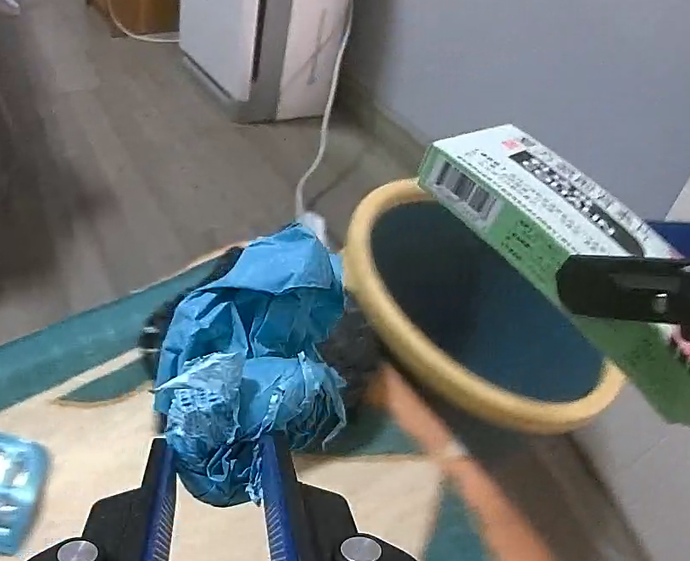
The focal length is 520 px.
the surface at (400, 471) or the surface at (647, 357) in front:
surface at (647, 357)
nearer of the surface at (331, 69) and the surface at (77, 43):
surface at (331, 69)
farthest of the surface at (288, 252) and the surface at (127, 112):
surface at (127, 112)
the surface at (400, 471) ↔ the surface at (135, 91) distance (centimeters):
107.7
